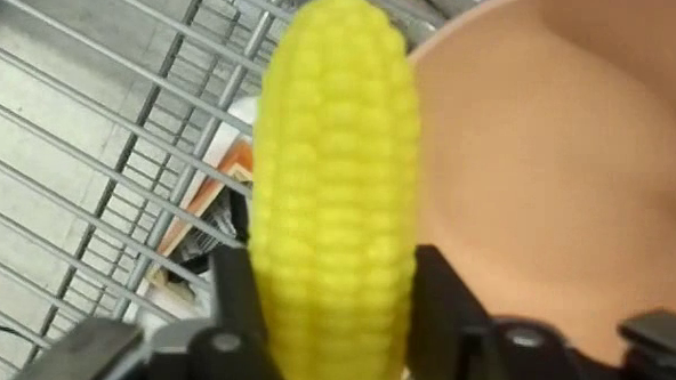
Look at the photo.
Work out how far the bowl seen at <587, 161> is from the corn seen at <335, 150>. 5.7 inches
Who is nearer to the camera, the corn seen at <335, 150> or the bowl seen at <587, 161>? The corn
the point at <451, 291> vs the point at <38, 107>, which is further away The point at <38, 107>
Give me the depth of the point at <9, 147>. 43.0 inches
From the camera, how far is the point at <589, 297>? 11.1 inches
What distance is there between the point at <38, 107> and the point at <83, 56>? 3.9 inches
